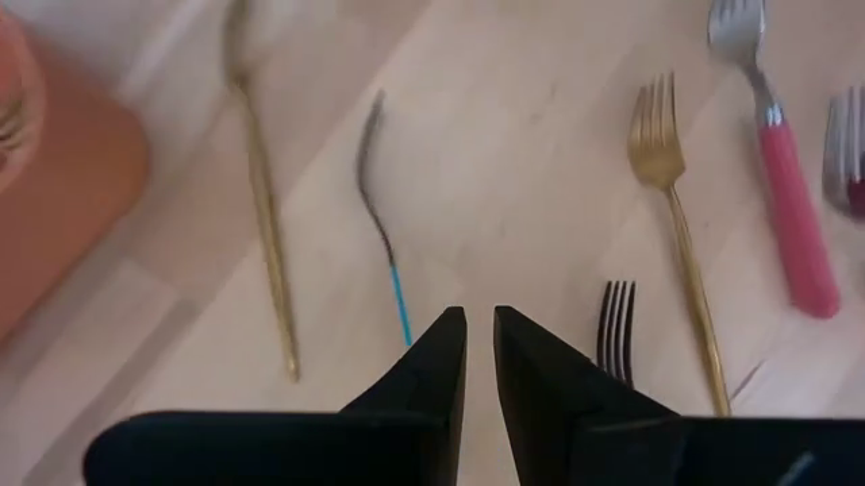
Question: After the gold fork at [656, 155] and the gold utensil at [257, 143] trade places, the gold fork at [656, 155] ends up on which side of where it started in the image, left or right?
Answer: left

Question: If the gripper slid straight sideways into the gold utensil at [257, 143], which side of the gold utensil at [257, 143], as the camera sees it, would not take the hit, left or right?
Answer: left

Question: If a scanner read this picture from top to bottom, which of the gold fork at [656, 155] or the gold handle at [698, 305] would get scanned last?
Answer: the gold handle

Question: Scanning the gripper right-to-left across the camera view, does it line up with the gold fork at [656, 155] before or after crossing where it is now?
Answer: before

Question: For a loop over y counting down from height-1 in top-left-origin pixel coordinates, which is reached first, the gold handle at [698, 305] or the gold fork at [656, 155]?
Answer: the gold handle

